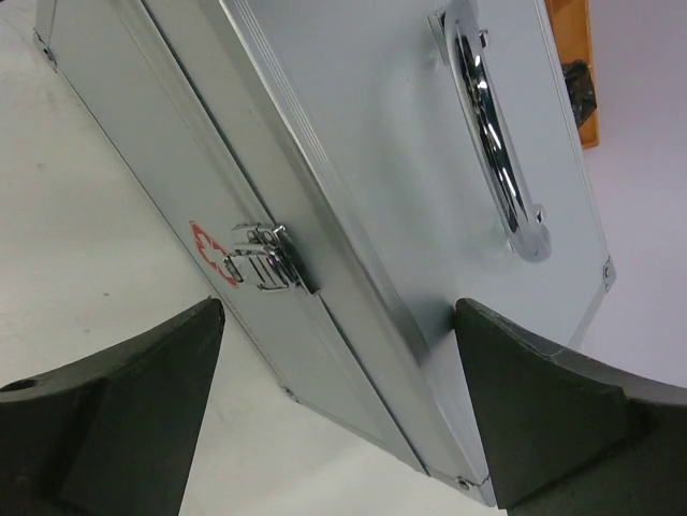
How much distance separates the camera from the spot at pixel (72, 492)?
Approximately 2.8 in.
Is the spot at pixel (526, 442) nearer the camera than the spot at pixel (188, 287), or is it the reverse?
The spot at pixel (526, 442).
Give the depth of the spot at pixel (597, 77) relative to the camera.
Approximately 19.7 in.
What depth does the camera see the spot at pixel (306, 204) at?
Approximately 4.9 in.
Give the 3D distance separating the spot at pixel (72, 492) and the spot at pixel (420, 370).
Approximately 4.0 in.
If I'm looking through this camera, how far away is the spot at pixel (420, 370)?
Approximately 5.6 in.
